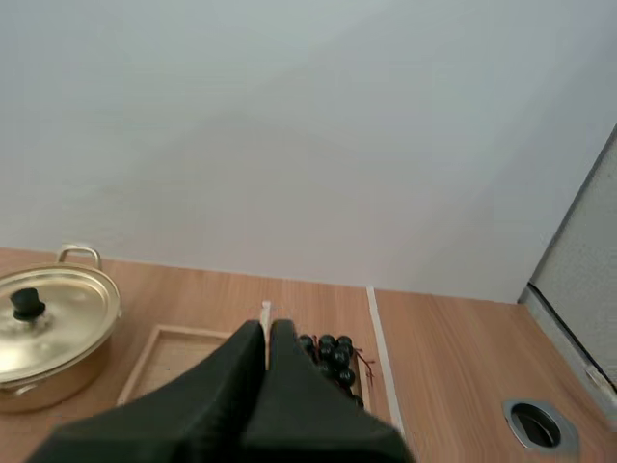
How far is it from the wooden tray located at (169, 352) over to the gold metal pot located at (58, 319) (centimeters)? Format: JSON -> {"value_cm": 12.3}
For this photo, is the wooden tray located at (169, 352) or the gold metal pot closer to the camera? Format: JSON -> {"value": "gold metal pot"}
